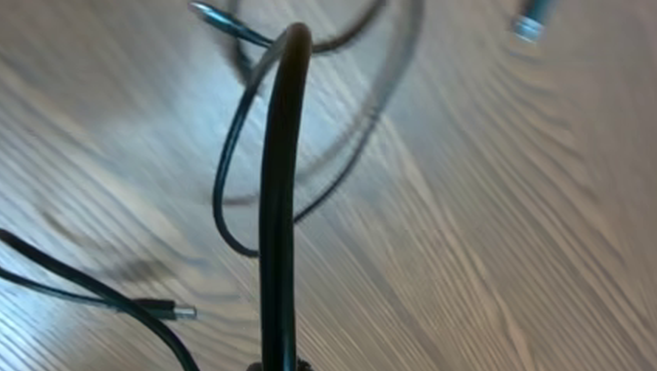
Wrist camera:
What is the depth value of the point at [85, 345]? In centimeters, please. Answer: 32.8 cm
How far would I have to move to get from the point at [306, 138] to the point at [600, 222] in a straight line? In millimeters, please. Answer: 292 mm
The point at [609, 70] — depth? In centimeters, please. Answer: 41.8 cm
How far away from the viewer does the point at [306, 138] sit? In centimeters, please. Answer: 34.3 cm
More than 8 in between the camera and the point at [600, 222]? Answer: yes
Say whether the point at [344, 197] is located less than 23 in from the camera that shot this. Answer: yes
